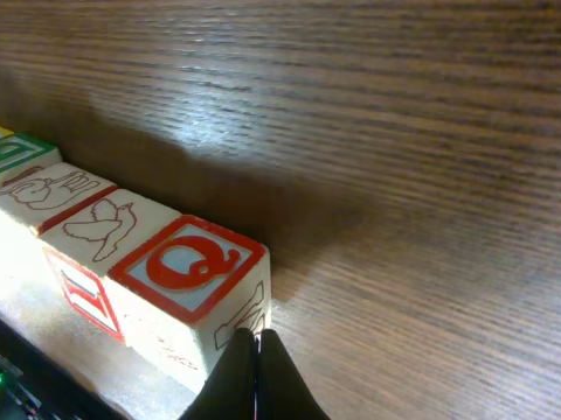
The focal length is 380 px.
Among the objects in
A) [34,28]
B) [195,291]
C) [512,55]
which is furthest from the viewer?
[34,28]

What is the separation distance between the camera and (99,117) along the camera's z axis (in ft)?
0.369

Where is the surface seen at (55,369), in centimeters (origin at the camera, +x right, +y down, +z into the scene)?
(-22.1, 15.7, 35.5)

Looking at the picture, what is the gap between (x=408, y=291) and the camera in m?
0.087

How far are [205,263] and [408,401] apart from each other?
2.69 inches

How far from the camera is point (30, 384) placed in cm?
34.2

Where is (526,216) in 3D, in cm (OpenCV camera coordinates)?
(4.1, 0.1, 6.6)

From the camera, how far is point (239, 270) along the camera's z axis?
9.0cm

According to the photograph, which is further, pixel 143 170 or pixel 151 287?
pixel 143 170

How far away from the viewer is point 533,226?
0.066m

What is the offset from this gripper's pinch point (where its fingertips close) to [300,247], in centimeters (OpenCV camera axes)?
(1.2, -2.5, 0.2)

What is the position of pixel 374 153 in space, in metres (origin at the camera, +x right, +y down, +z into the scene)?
(0.018, -0.011, 0.074)

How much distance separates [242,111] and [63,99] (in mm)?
72

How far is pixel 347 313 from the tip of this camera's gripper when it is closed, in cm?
2.6

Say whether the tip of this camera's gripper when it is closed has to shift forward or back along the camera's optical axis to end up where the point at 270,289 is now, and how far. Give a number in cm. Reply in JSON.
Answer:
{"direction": "forward", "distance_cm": 1.7}

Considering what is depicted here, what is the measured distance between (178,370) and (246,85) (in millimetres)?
73

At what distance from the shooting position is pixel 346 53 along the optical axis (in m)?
0.067

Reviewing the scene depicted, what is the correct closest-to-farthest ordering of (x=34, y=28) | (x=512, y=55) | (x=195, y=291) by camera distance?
(x=512, y=55) → (x=195, y=291) → (x=34, y=28)

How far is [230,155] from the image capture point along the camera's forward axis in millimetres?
93

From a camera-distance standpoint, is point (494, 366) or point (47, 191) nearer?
point (494, 366)

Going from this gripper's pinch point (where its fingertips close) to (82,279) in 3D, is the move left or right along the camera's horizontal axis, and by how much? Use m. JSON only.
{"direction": "left", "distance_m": 0.046}

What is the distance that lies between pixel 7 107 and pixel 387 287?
0.501 ft

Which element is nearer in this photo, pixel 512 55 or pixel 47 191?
pixel 512 55

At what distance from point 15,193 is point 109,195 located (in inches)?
1.22

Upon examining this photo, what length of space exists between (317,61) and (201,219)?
2.16 inches

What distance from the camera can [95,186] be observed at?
0.120m

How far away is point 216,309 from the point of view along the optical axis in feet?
0.271
